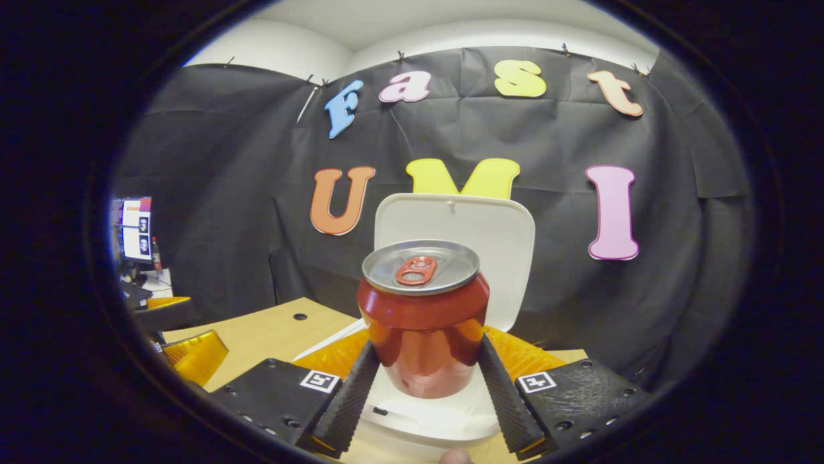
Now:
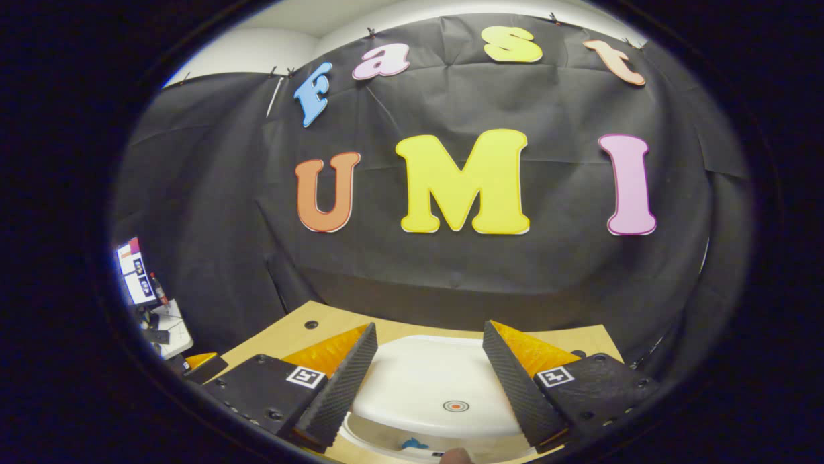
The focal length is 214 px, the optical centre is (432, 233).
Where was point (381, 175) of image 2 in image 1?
[390, 190]
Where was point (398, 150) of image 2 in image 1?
[408, 170]
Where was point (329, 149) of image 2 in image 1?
[348, 161]
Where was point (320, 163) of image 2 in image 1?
[339, 172]
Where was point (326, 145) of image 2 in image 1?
[347, 157]
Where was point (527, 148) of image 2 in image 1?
[519, 176]
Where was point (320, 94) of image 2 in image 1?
[349, 110]
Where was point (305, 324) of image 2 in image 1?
[294, 315]
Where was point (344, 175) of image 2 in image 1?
[358, 186]
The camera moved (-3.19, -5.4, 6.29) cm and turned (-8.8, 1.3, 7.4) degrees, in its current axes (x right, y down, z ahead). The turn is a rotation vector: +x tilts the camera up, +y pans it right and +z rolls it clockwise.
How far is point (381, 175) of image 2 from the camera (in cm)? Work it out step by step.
In image 1: (390, 190)
Lens distortion: too large to triangulate
Depth ≈ 60.8 cm
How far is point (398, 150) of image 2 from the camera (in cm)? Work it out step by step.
In image 1: (408, 170)
Lens distortion: too large to triangulate
Depth ≈ 57.1 cm
